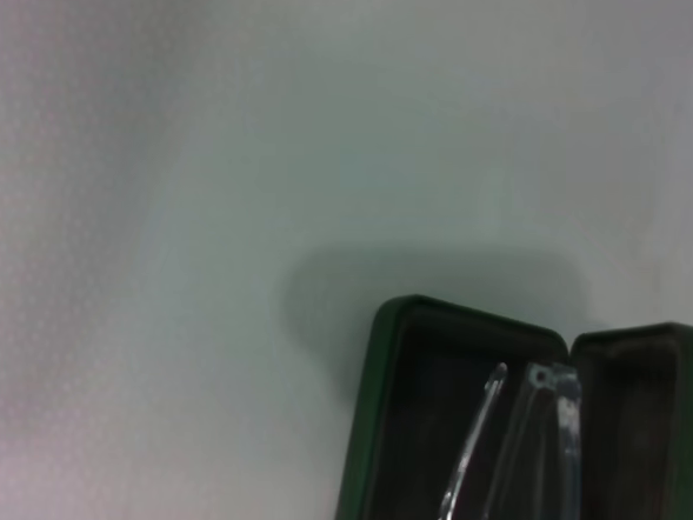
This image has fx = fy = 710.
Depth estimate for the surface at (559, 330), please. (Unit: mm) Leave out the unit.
249

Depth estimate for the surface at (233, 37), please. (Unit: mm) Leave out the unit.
216

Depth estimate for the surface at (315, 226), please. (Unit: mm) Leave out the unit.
218

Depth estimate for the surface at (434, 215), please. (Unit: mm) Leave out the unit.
234

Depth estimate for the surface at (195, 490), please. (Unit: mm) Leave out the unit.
195

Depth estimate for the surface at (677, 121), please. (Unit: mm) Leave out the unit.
280

